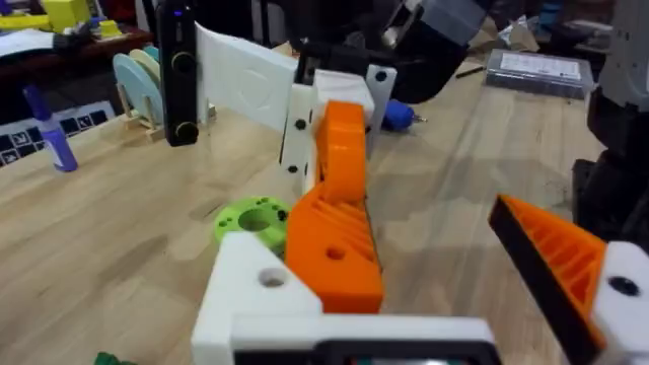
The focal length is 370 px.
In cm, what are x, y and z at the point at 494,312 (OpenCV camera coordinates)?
(15.5, 11.3, 33.1)

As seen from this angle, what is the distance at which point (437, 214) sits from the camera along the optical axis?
1.439ft

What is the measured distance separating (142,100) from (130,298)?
32.9 centimetres

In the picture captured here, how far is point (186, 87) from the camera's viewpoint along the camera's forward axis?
0.31 meters

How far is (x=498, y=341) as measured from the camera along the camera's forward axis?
308 mm

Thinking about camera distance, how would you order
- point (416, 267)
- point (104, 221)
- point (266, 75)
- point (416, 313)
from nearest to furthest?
point (266, 75) → point (416, 313) → point (416, 267) → point (104, 221)

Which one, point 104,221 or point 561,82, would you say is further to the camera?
point 561,82

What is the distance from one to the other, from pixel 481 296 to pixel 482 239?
0.08 m

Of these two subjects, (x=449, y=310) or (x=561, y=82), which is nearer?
(x=449, y=310)

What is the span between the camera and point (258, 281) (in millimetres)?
150

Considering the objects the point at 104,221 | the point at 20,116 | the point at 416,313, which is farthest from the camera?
the point at 20,116

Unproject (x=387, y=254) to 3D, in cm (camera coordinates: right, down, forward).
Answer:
(6.9, 7.2, 38.6)

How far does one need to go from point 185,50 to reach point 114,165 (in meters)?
0.30

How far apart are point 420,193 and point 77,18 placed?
5.019ft

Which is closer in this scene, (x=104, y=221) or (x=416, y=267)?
(x=416, y=267)

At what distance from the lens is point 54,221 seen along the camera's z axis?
1.389ft

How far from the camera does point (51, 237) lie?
15.82 inches

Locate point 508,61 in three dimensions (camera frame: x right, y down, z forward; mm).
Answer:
(408, -273, 808)

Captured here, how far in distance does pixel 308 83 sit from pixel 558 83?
0.67 meters

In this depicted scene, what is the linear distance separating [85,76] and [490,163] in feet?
4.80

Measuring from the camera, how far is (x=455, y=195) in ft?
1.54

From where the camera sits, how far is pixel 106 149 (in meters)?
0.55

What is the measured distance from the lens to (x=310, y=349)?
116 mm
